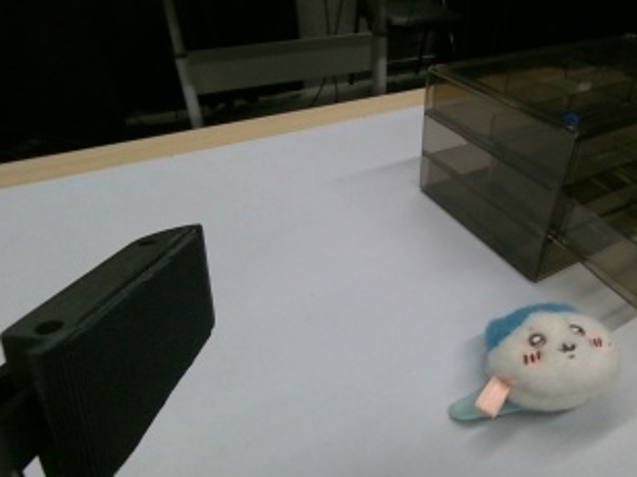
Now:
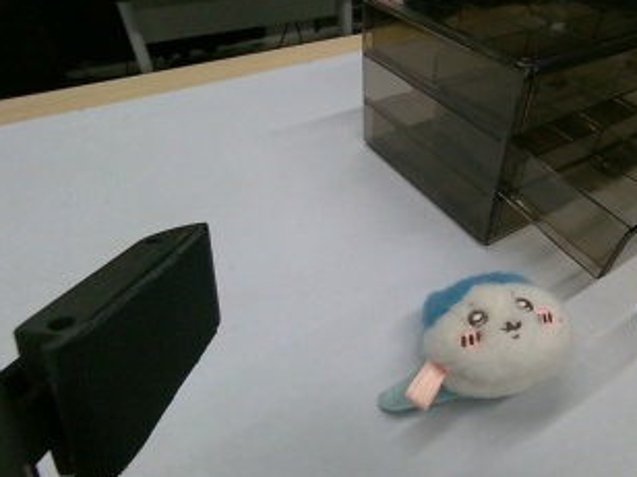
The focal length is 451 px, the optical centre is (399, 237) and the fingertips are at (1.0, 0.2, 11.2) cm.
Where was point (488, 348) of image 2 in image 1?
[547, 365]
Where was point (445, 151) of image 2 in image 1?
[498, 198]
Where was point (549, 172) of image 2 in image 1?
[593, 217]
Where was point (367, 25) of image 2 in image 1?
[426, 88]
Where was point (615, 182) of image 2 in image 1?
out of view
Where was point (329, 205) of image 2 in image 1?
[391, 243]
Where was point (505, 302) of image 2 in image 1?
[560, 327]
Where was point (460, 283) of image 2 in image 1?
[519, 311]
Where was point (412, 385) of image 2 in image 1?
[481, 396]
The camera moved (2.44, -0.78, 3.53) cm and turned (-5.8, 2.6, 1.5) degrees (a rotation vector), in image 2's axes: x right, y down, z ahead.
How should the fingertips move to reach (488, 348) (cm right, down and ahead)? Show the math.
Same point in image 1: (547, 365)
Lens distortion: small
With the camera's turn undone = (547, 365) rotated by (5.8, -2.6, -1.5) degrees = (524, 312)
Shift in x = 524 - 488 = 36 px
Pixels from centre = 524 - 399 = 125 px
Depth = (focal length * move right - pixels from centre * move ahead) / shift = (451 * 2.44 - 125 * 3.53) / 36 = (1100.44 - 441.25) / 36 = 659.19 / 36 = 18.3 cm
Right of the camera = (x - centre x) * depth / focal length = (488 - 399) * 18.3 / 451 = 3.6 cm
Down from the camera = (y - centre y) * depth / focal length = (348 - 237) * 18.3 / 451 = 4.5 cm
Offset = (right, down, depth) - fingertips = (3.6, 4.5, 18.3) - (1.0, 0.2, 11.2) = (2.6, 4.3, 7.1) cm
Between the fingers? no
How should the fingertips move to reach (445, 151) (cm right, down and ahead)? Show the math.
Same point in image 1: (498, 198)
Lens distortion: small
With the camera's turn undone = (498, 198) rotated by (5.8, -2.6, -1.5) degrees = (476, 150)
Shift in x = 476 - 445 = 31 px
Pixels from centre = 476 - 399 = 77 px
Depth = (focal length * move right - pixels from centre * move ahead) / shift = (451 * 2.44 - 77 * 3.53) / 31 = (1100.44 - 271.81) / 31 = 828.63 / 31 = 26.7 cm
Right of the camera = (x - centre x) * depth / focal length = (445 - 399) * 26.7 / 451 = 2.7 cm
Down from the camera = (y - centre y) * depth / focal length = (151 - 237) * 26.7 / 451 = -5.1 cm
Offset = (right, down, depth) - fingertips = (2.7, -5.1, 26.7) - (1.0, 0.2, 11.2) = (1.7, -5.3, 15.5) cm
Between the fingers? no
